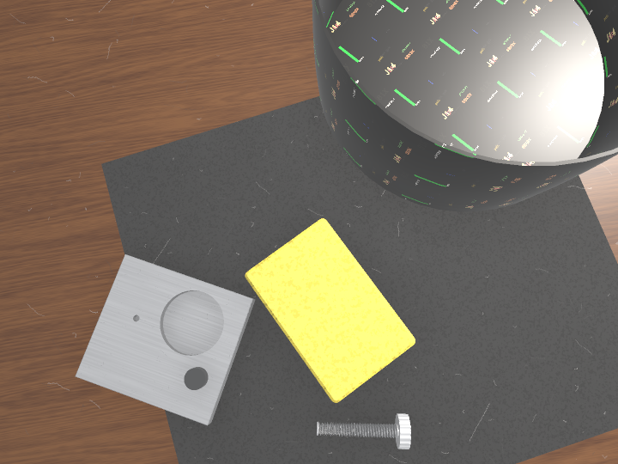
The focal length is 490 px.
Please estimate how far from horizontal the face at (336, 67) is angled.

Approx. 90 degrees

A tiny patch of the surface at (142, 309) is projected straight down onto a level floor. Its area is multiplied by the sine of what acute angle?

Approx. 90 degrees

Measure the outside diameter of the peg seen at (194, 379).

Approx. 16 millimetres

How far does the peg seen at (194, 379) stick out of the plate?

Approx. 9 millimetres

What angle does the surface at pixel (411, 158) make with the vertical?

Approx. 0 degrees

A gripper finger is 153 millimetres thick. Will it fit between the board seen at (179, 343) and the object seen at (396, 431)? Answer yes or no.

No

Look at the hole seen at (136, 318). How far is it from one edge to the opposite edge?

Approx. 5 millimetres

